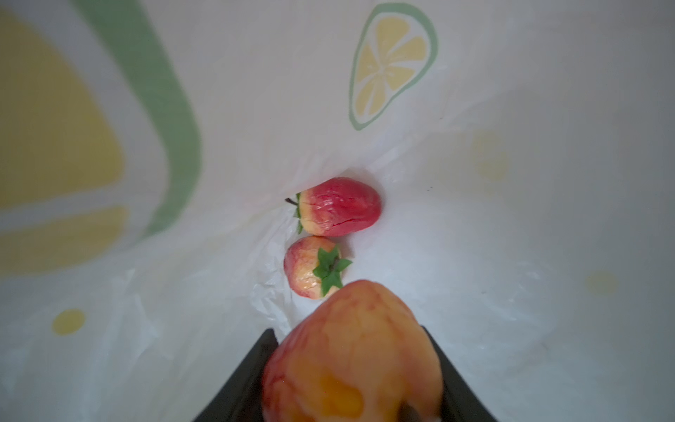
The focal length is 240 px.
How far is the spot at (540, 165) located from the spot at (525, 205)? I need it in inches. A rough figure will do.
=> 1 inch.
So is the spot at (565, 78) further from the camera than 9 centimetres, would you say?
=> Yes.
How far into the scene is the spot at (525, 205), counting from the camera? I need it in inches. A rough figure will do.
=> 6 inches.
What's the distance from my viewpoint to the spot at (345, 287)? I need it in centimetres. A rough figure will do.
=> 8 centimetres.
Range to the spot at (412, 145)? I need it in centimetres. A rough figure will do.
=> 21 centimetres.
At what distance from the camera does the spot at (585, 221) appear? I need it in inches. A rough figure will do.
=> 6 inches.
